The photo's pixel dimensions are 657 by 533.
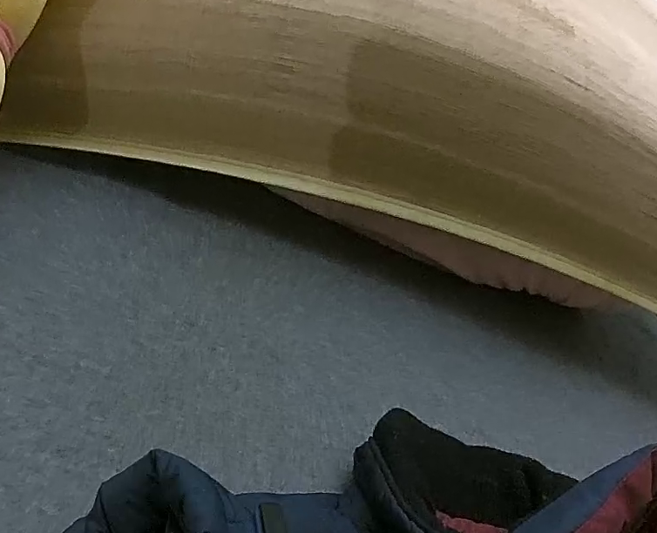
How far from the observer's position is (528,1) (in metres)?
0.430

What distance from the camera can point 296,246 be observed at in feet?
1.593

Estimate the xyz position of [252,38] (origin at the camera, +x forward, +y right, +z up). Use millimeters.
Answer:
(395, -52, 183)

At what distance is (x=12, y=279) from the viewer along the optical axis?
1.012 ft

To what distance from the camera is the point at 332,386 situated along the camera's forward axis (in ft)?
1.202

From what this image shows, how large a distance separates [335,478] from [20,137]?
0.388 metres

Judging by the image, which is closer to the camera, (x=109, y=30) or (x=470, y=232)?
(x=109, y=30)

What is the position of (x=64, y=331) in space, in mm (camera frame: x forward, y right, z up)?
(297, -161, -36)

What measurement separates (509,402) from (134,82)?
0.422 m

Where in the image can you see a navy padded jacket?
[464, 523]

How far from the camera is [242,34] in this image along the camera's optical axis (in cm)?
39.2

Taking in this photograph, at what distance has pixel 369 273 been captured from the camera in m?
0.509

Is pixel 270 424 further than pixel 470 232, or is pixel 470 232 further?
pixel 470 232

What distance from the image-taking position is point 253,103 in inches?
16.58

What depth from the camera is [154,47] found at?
38.8 cm

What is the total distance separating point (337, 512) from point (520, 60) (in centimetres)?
38.4

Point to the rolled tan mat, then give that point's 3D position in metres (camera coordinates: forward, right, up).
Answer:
[394, 26], at (0.400, 0.060, 0.195)

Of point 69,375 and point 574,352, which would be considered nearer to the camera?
point 69,375

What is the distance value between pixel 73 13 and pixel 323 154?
240 millimetres
